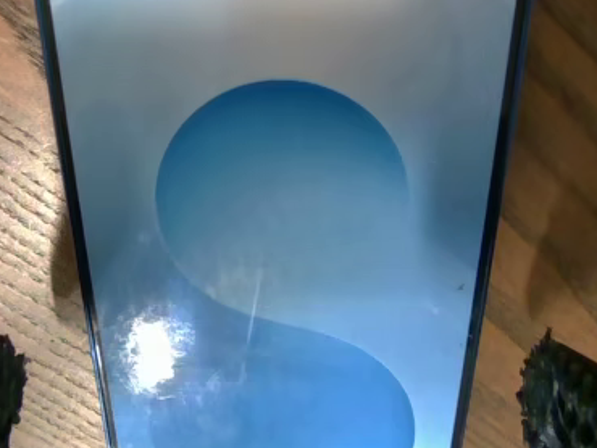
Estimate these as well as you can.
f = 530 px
Is the phone located at (281,31) on the gripper's line, within 1 inch?
no
Find the depth of the phone located at (281,31). Reply in plain English.
3.2 inches, roughly.
